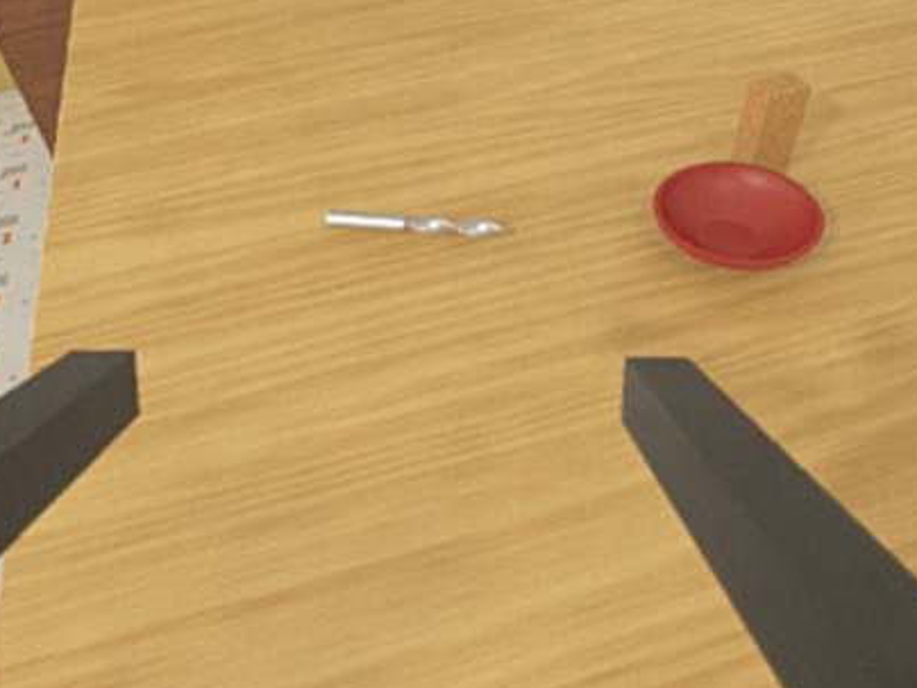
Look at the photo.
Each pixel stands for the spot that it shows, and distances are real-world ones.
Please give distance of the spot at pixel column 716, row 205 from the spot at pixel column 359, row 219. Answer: 19.9 cm.
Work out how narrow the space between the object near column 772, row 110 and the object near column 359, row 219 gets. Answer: 14.1 cm.
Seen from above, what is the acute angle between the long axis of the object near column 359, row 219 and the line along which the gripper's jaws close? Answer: 10 degrees.
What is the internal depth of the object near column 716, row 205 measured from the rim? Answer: 2.1 cm.
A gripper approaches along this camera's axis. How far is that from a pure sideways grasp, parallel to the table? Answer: 49 degrees.
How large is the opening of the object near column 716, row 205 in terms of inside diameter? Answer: 7.8 cm.
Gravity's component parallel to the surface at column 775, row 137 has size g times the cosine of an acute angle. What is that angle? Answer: 0 degrees.
